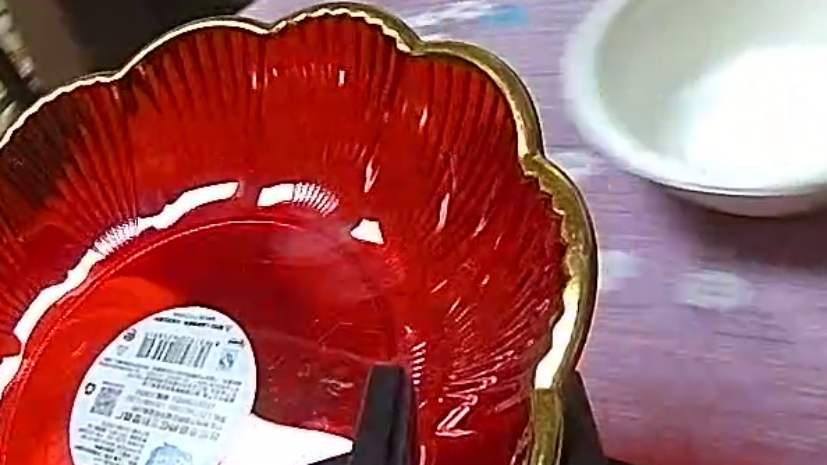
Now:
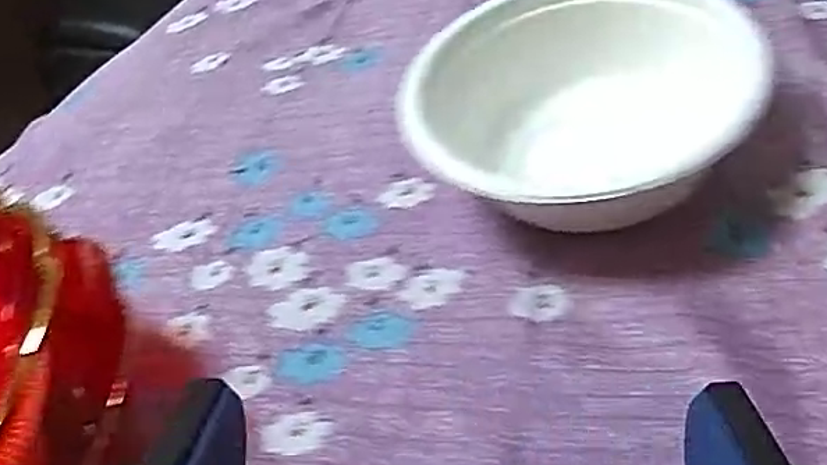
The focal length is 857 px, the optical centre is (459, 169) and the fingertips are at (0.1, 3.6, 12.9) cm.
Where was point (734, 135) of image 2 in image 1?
out of view
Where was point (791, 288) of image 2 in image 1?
out of view
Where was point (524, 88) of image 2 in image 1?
[691, 63]
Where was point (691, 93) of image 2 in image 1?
out of view
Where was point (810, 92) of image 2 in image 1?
out of view
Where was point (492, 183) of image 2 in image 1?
[666, 166]
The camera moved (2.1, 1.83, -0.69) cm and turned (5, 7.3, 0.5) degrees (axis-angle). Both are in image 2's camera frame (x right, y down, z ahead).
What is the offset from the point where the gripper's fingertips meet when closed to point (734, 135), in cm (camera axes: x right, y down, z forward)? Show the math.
In image 1: out of view, so can't triangulate
Estimated depth ≈ 25.5 cm
Right of the camera ≈ 8.5 cm
Down from the camera ≈ -1.0 cm
Offset = (right, down, depth) - fingertips = (8.5, -1.0, 25.5) - (0.1, 3.6, 12.9) = (8.4, -4.6, 12.6) cm
Between the fingers? no
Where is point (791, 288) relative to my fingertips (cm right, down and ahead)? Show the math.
In image 1: out of view, so can't triangulate
Estimated depth ≈ 24.9 cm
Right of the camera ≈ 10.2 cm
Down from the camera ≈ 3.7 cm
Offset = (right, down, depth) - fingertips = (10.2, 3.7, 24.9) - (0.1, 3.6, 12.9) = (10.1, 0.1, 12.0) cm
Between the fingers? no
